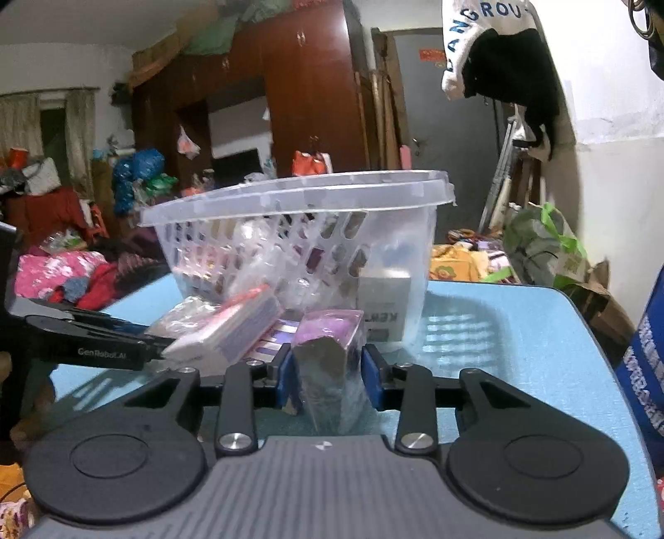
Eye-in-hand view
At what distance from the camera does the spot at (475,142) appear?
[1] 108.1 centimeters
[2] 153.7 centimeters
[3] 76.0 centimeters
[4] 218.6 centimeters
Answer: [4]
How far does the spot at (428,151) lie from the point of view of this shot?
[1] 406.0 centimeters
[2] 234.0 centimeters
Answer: [2]
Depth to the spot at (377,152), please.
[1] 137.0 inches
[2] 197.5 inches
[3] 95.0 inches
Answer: [3]
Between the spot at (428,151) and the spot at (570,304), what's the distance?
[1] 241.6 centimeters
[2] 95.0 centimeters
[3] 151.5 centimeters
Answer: [1]
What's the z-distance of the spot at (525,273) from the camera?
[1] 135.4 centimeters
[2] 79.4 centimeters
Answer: [2]
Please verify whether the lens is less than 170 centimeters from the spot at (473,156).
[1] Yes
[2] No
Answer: [2]
